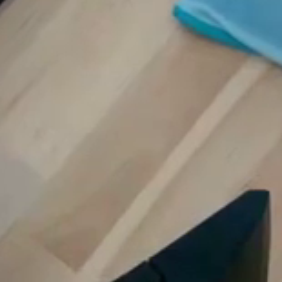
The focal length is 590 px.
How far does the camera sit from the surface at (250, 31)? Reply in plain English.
Somewhere near 13.6 in.
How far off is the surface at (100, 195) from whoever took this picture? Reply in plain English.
I'd say 14.0 in.
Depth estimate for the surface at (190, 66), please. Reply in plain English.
14.0 in from the camera.
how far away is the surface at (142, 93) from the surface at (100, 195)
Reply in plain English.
2.5 in
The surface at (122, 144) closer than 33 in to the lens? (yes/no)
yes
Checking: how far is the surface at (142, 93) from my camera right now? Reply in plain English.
The surface at (142, 93) sits about 14.2 in away.
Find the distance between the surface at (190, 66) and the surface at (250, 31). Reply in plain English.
That's roughly 1.6 in.
